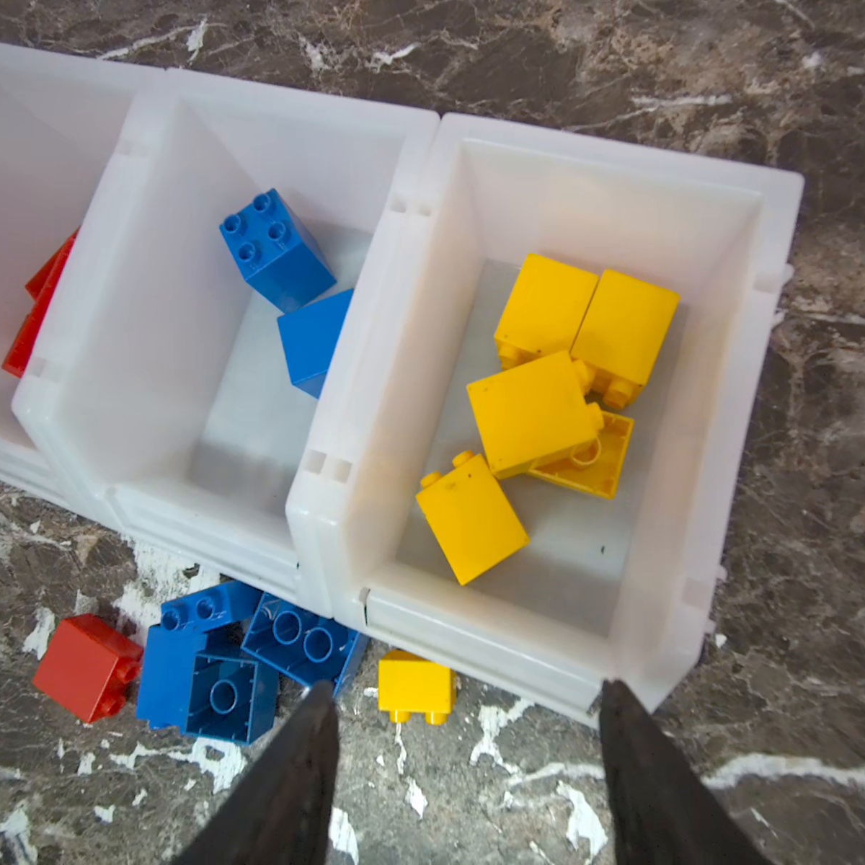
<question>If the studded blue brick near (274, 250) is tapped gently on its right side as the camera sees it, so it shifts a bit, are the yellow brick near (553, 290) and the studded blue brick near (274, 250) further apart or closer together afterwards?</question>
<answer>further apart</answer>
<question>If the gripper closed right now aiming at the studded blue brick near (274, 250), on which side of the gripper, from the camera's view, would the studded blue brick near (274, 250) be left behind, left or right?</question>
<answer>left</answer>
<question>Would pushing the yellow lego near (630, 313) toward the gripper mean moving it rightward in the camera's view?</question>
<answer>no</answer>
